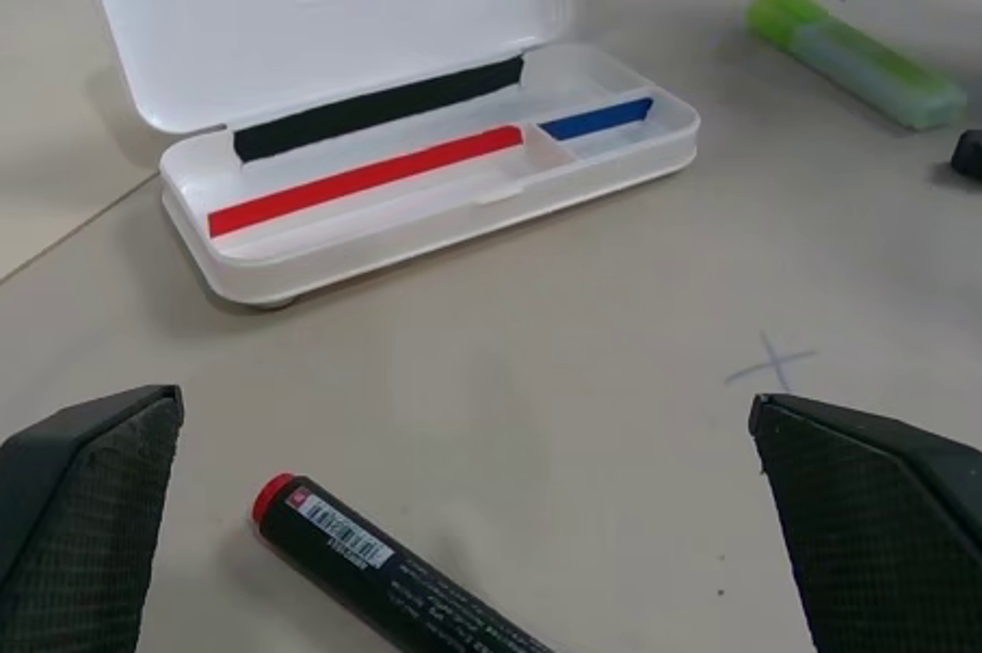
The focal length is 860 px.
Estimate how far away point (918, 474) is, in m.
0.074
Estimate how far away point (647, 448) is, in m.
0.231
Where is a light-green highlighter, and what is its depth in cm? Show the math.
Location: (920, 98)
Opposite edges: (840, 86), (868, 37)
Size in pixels = √((868 − 840)² + (86 − 37)²) = 56 px
True size ≈ 2.4 cm
Depth = focal length × true size / size in pixels = 860 × 2.4 / 56 = 36.9 cm
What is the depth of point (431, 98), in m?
0.353
